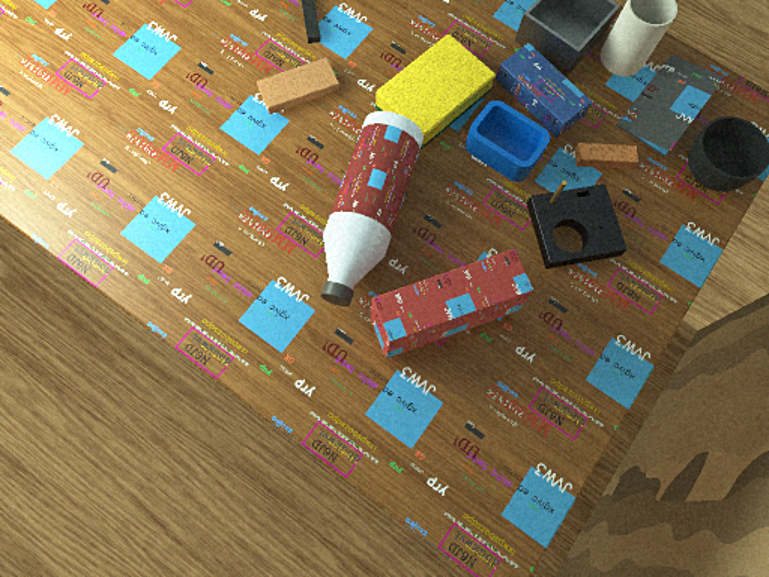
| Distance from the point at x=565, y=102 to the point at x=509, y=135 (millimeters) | 69 |
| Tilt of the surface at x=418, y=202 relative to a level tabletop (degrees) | 0 |
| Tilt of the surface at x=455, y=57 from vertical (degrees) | 90 |
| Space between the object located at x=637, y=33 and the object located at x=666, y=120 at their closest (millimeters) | 17 |
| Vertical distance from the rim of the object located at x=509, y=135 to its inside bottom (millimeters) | 26 |
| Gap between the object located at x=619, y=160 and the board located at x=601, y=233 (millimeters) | 29 |
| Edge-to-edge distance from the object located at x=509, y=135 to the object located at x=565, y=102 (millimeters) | 22 |
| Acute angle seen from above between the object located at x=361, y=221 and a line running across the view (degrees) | 73 |
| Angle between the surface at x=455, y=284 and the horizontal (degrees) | 0 |
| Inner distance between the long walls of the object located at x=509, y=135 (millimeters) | 42 |
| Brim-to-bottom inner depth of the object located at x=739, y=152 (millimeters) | 35 |
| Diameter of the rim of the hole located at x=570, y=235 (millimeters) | 38 |
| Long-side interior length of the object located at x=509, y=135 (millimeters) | 65 |
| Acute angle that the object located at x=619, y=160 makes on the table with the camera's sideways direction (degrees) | 2 |
